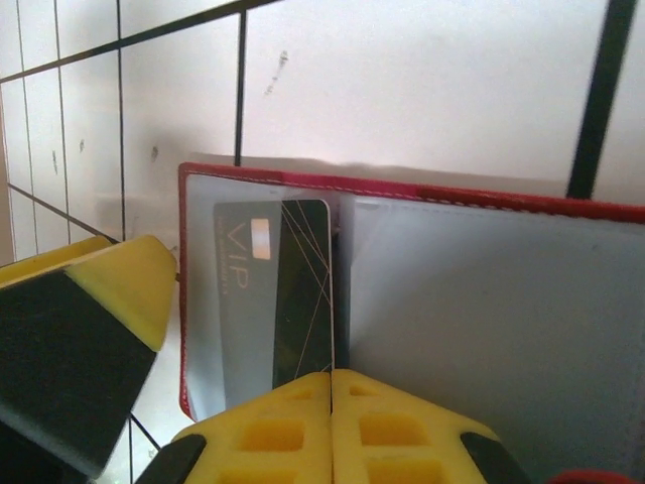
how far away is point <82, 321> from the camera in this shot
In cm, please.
Point <82, 321> sits about 10.5 cm away.
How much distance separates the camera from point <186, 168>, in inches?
6.0 in, roughly.
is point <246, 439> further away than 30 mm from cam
Yes
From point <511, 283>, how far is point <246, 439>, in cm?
I get 5.6 cm.
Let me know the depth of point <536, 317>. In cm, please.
Roughly 7.2 cm from the viewpoint.
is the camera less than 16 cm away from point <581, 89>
Yes
